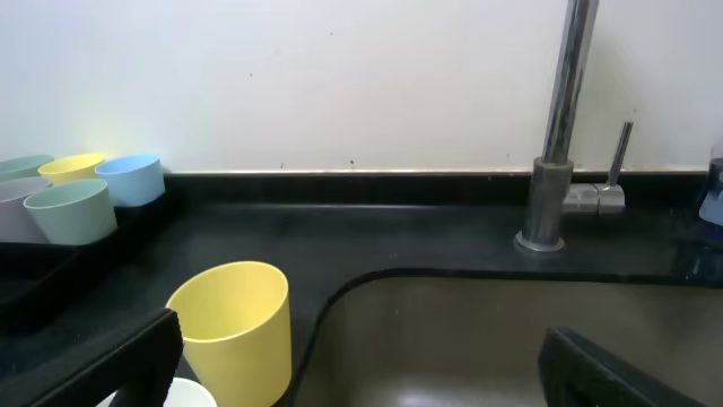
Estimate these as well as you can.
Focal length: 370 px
Is the yellow cup at pixel [232, 322] left or right of the gripper, and by how much?
a) 9.5 cm left b) 9.5 cm right
Answer:
a)
What distance lies between the faucet at pixel [562, 136] and the tips of the gripper?
a) 32.2 cm b) 21.3 cm
Answer:
a)
How far is it, along the gripper's heading, from the fingertips to the yellow cup at pixel [232, 322]?
a) 12.5 cm b) 8.9 cm c) 6.4 cm
Answer:
a)
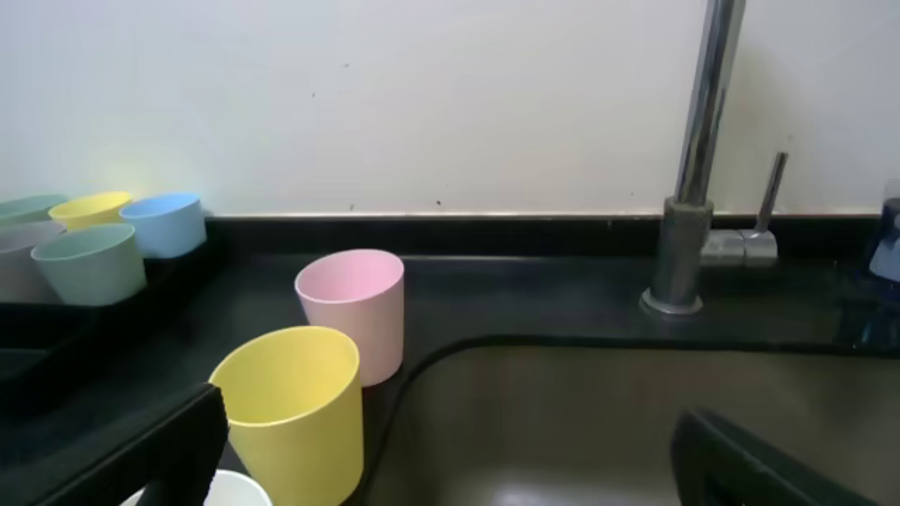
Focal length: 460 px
Is the faucet at pixel [698, 169] left or right of the gripper, and by how much?
a) 18.1 cm left b) 18.1 cm right
Answer:
b)
What distance lies between the pink cup at pixel [352, 309] and the tips of the gripper?
a) 36.4 cm b) 20.9 cm
Answer:
b)
How far is it, along the gripper's heading, from the fingertips to the faucet at pixel [698, 169]?
a) 26.5 cm b) 64.2 cm c) 41.3 cm d) 99.8 cm
Answer:
a)
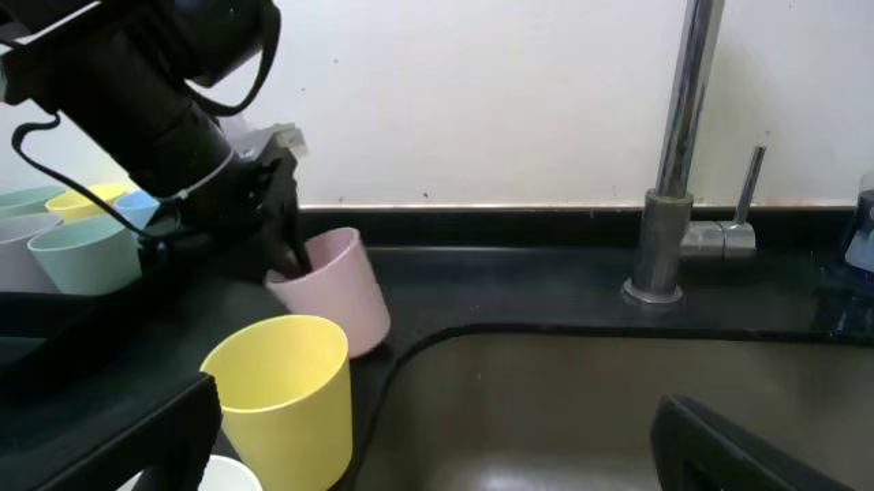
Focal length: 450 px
Is the yellow plastic cup at pixel [280, 389] left or right of the gripper, and by how much?
a) 9.4 cm left b) 9.4 cm right
Answer:
a)
What distance lies between the pale pink plastic cup at pixel [337, 289] and the tips of the gripper?
a) 32.5 cm b) 22.0 cm c) 71.2 cm d) 48.1 cm
Answer:
b)
How far is it, along the gripper's heading, from the fingertips to the yellow plastic cup at pixel [280, 389]?
a) 18.9 cm b) 12.2 cm
Answer:
b)
